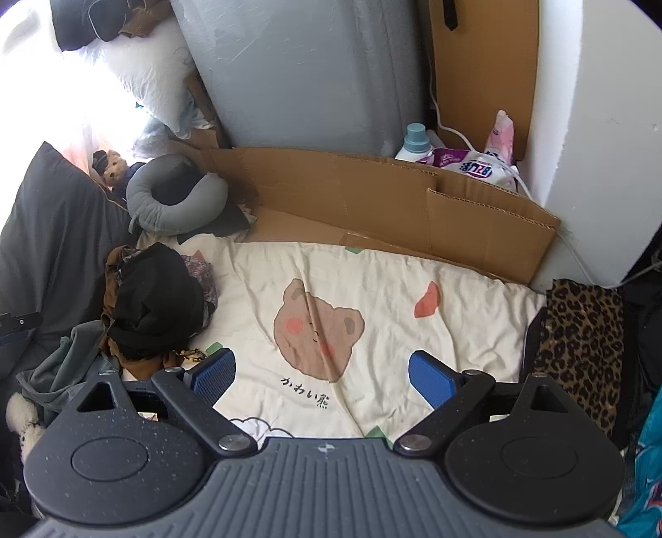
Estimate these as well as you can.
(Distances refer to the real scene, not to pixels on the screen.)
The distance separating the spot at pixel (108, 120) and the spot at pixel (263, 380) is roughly 86.9 centimeters.
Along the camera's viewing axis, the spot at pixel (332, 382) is 51.0 centimeters out.
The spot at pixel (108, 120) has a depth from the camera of 65.8 centimeters.
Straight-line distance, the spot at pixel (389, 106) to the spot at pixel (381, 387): 52.4 centimeters.
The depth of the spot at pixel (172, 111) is 59.7 centimeters.
